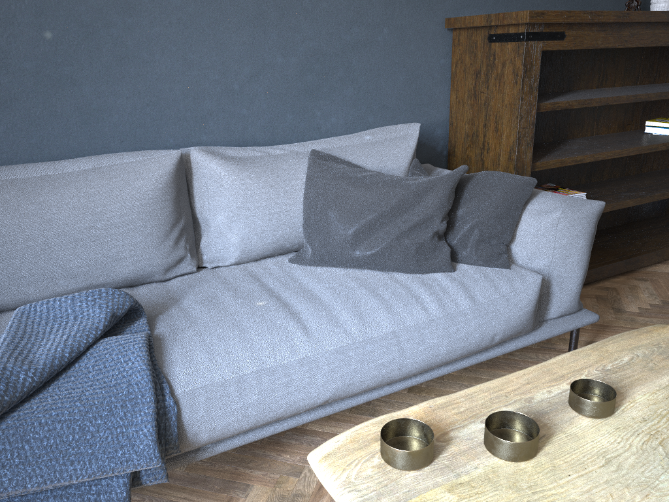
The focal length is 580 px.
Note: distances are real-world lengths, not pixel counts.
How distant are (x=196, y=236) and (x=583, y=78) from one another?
6.71 ft

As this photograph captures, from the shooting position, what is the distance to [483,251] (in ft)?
5.87

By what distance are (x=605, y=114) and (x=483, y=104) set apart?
101cm

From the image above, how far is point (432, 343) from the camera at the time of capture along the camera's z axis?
1.54 metres

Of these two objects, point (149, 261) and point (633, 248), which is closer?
point (149, 261)

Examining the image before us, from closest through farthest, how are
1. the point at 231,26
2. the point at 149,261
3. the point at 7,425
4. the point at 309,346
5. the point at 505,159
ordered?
1. the point at 7,425
2. the point at 309,346
3. the point at 149,261
4. the point at 231,26
5. the point at 505,159

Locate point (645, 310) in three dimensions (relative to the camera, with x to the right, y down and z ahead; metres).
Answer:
(1.30, 0.21, 2.42)

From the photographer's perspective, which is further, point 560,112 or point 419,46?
point 560,112

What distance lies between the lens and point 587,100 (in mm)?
2358

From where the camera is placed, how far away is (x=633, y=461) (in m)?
0.75

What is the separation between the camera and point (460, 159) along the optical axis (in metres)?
2.49

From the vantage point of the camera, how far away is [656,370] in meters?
0.96

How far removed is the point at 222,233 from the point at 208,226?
7cm

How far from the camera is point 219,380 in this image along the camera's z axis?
4.30 ft

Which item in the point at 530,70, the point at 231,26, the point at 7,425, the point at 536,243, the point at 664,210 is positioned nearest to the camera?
the point at 7,425

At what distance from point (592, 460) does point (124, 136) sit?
169 cm

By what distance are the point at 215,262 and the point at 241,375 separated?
59 centimetres

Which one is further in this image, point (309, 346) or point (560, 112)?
point (560, 112)

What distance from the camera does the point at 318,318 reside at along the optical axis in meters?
1.51

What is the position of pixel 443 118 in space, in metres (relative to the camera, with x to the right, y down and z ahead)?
(0.47, -0.62, 2.52)

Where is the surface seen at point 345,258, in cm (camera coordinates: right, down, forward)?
(3, -1, 173)

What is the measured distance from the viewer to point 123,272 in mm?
1650

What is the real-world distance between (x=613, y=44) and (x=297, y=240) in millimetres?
1511
